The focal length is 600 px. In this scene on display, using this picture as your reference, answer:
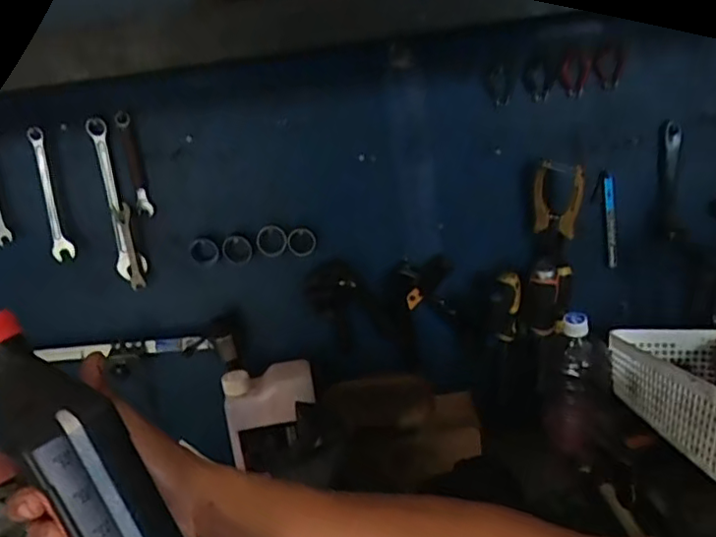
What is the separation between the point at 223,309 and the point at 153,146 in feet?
0.81

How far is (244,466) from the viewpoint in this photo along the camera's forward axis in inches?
32.64

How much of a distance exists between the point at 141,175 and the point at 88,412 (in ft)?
1.82

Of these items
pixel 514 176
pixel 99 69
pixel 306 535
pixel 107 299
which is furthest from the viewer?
pixel 107 299

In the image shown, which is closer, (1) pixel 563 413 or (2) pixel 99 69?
(2) pixel 99 69

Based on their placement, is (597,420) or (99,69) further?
(597,420)

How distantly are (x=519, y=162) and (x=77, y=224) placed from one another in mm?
606

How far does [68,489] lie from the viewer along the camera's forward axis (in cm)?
31.1

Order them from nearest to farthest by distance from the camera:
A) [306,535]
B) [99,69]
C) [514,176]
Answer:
[306,535] < [99,69] < [514,176]

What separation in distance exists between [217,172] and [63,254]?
0.24m

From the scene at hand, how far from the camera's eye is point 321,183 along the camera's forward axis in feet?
2.91

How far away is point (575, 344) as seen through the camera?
0.79 metres

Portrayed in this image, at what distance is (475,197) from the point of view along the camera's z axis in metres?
0.79

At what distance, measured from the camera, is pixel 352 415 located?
785mm

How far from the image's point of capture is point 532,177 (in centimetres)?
80.2

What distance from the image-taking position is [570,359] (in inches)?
32.88

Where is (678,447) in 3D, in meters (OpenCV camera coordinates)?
(0.331, 0.185, 0.620)

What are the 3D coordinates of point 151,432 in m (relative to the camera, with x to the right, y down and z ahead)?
(-0.140, 0.111, 0.408)

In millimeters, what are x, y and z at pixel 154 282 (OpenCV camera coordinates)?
(-290, 20, 857)

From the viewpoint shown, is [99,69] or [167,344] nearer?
[99,69]

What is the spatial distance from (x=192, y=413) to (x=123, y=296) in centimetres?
20.1

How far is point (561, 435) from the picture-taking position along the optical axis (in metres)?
0.83

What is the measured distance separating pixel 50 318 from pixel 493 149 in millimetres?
666
